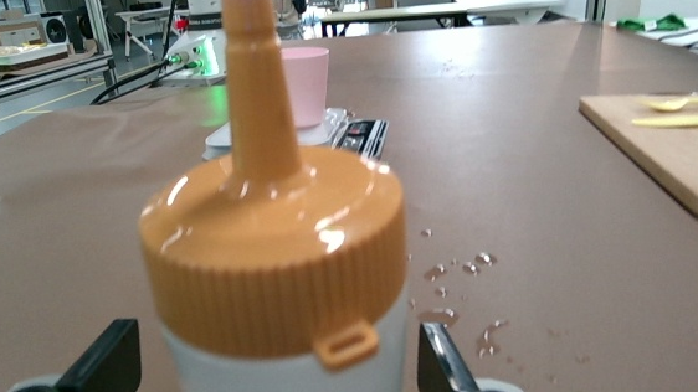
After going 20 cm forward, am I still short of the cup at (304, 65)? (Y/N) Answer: Y
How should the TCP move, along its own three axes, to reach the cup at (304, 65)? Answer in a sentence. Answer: In the gripper's own frame, the offset from the fingertips to the cup at (304, 65) is 4 mm to the right, 117 mm up and 374 mm forward.
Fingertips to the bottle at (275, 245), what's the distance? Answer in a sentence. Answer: The straight-line distance between the gripper tips and the bottle at (275, 245) is 101 mm.
